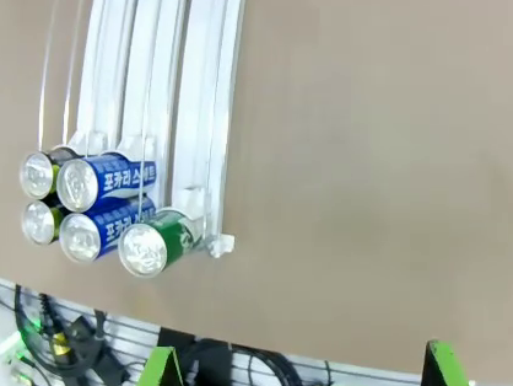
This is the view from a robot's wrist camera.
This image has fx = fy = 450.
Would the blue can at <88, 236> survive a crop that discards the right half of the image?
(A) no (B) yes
(B)

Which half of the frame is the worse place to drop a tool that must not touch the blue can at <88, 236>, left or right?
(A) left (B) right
(A)

